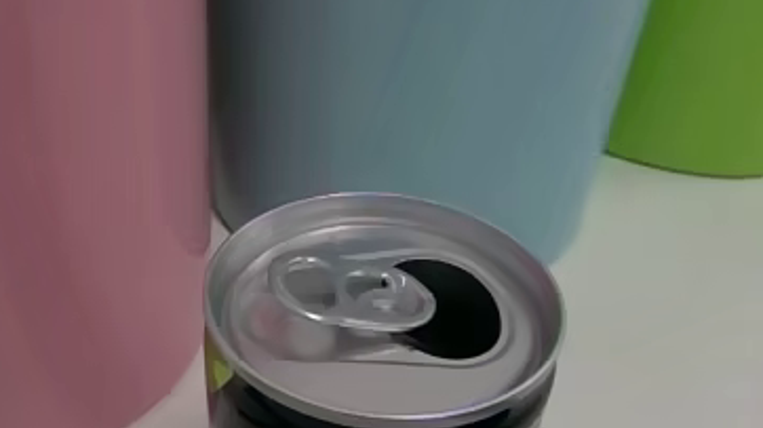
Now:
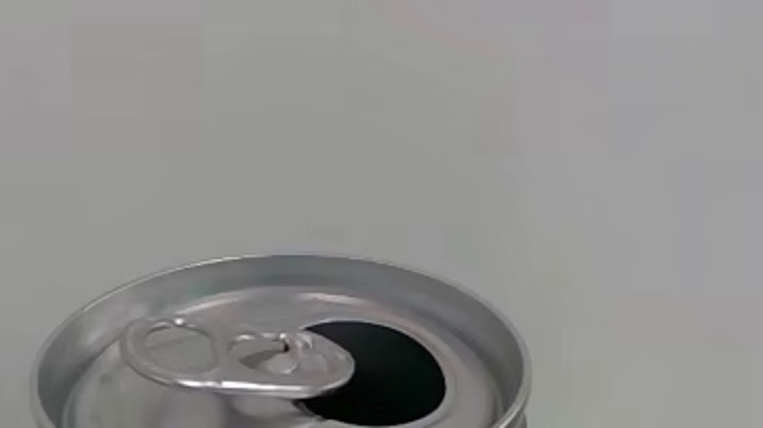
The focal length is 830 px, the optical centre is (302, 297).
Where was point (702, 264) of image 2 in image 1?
out of view
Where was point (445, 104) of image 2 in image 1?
out of view
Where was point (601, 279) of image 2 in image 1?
out of view
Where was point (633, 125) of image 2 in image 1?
out of view
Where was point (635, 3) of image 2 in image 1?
out of view
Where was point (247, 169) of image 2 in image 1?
out of view
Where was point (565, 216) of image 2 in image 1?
out of view
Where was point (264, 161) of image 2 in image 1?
out of view
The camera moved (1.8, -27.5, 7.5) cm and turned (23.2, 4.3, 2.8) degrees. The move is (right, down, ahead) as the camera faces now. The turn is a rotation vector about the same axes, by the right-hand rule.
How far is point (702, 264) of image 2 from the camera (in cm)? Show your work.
Match in image 1: out of view, so can't triangulate
Estimated depth ≈ 40.8 cm
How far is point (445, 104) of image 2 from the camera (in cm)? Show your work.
Match in image 1: out of view, so can't triangulate
Estimated depth ≈ 28.9 cm
